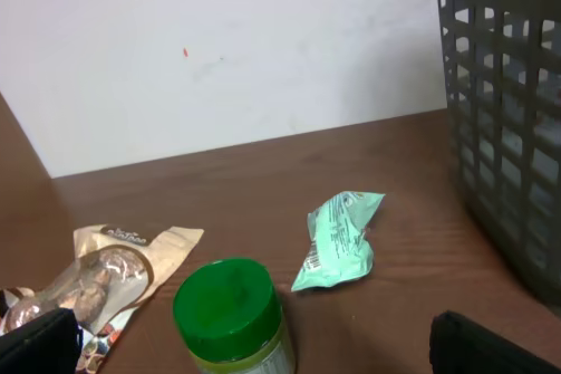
The mint packet won't move. To reach it, does the green-lidded jar go up or down in the image?
up
From the camera's view, does the green-lidded jar sit to the right or to the left of the mint packet?
left
